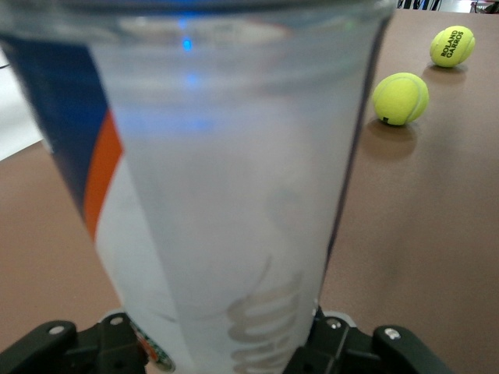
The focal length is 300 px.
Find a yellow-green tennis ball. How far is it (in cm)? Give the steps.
Position in the image: (401, 97)
Endpoints: (393, 75), (408, 122)
Size in the image = √((408 - 393)² + (122 - 75)²) = 49 px
Actual size ≈ 6.3 cm
Distance from the camera = focal length · actual size / size in the image = 300 · 6.3 / 49 = 38.6 cm
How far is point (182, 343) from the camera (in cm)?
8.8
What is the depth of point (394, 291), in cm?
22.8
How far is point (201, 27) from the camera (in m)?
0.072
